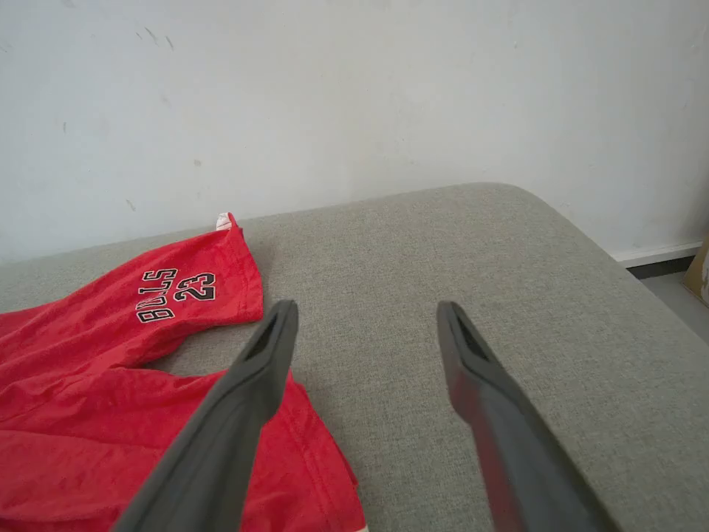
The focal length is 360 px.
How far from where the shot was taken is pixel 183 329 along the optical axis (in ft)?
0.890

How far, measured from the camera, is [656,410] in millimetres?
206

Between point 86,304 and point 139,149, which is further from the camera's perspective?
point 139,149

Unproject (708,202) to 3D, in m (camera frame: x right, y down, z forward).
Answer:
(0.666, -0.121, 0.643)

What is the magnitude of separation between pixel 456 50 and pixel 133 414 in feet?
1.677

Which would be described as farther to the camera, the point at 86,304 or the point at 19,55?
the point at 19,55

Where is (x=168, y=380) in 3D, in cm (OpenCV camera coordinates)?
(-11.4, 7.1, 22.7)

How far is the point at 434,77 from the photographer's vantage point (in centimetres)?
48.1

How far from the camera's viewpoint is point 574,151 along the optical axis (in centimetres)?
56.0

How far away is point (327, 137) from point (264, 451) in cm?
42.8

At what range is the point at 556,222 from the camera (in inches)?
15.41

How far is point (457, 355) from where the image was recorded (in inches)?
3.40

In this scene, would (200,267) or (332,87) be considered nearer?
(200,267)

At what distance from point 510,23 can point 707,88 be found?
34.5 cm

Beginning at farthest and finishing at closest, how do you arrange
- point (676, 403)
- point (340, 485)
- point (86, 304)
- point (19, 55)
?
1. point (19, 55)
2. point (86, 304)
3. point (676, 403)
4. point (340, 485)

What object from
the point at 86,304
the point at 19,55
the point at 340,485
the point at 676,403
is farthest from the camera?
the point at 19,55

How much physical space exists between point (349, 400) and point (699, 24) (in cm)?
67.0

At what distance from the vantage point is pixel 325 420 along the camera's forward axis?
22.0 centimetres

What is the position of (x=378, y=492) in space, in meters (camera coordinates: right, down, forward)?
(0.012, 0.118, 0.188)

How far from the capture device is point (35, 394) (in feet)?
0.773

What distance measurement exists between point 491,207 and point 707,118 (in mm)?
457

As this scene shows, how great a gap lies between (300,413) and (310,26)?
1.427 ft

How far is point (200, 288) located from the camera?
0.315 meters
